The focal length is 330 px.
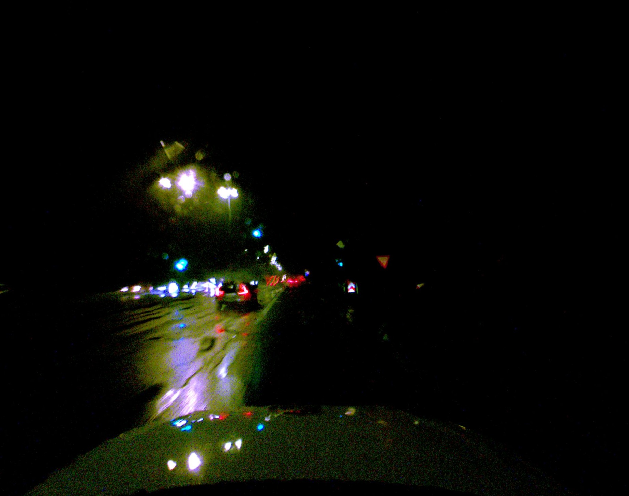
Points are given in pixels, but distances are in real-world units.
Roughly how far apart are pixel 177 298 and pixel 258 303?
8.10 metres

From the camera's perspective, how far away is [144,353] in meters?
6.20

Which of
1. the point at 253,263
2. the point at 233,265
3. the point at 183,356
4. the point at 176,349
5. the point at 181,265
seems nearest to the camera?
the point at 183,356

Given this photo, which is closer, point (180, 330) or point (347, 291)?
point (180, 330)

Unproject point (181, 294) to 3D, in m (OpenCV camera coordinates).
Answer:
(-10.68, 3.63, 25.59)

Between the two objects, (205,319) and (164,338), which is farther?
(205,319)

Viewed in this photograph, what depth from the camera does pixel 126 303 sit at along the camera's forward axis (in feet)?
57.2

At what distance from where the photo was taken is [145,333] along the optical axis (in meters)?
8.63

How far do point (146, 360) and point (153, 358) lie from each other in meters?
0.20

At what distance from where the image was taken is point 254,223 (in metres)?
26.3

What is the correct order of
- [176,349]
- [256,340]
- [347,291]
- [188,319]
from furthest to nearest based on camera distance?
[347,291]
[188,319]
[256,340]
[176,349]

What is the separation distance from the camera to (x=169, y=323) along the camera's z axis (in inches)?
412

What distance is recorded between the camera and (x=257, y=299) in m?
18.0

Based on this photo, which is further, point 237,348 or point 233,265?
point 233,265

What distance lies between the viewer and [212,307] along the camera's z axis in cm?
1499

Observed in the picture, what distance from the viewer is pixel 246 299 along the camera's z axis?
15.6 meters

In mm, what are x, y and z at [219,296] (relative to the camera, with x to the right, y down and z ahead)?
(-4562, 2263, 15307)

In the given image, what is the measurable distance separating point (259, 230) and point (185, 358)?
818 inches

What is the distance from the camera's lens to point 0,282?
114 ft

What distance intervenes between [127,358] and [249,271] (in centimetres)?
375

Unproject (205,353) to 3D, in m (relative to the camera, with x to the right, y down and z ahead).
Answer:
(-2.19, 2.08, 6.30)

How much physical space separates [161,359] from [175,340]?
1810 mm

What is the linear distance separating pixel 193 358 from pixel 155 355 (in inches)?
35.6
